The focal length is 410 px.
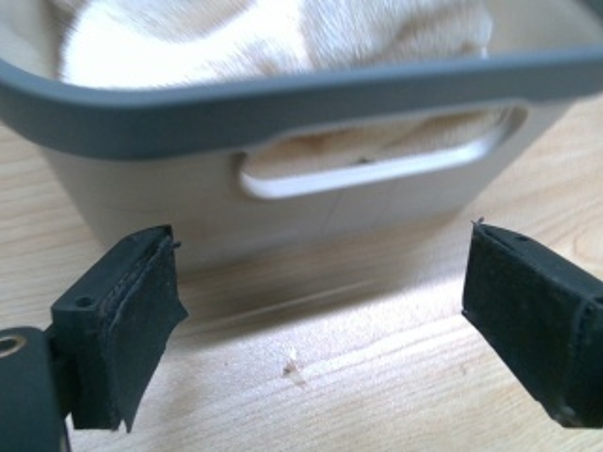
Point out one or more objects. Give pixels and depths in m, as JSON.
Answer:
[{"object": "towel", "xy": [276, 32], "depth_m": 0.125}]

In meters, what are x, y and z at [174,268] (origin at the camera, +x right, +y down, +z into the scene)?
(-0.030, 0.010, 0.096)

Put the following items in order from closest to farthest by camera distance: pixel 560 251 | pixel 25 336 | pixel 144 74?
pixel 25 336 < pixel 144 74 < pixel 560 251

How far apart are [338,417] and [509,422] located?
60 millimetres

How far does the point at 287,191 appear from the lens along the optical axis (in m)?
0.117

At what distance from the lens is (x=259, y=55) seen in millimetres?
125

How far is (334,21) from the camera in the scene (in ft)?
0.393

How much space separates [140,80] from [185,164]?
1.78 inches

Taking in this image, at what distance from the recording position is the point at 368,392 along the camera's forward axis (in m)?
0.140

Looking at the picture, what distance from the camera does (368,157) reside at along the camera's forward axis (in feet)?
0.416

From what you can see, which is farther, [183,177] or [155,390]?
[155,390]

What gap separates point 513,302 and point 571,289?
1.4 cm

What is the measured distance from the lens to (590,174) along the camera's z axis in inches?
8.75

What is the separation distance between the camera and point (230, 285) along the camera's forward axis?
15.1 centimetres

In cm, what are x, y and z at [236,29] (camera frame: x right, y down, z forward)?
(-2.1, -6.3, 12.8)

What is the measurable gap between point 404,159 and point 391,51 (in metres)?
0.032

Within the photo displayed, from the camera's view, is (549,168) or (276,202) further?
(549,168)

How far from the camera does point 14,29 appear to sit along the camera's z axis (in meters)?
0.099
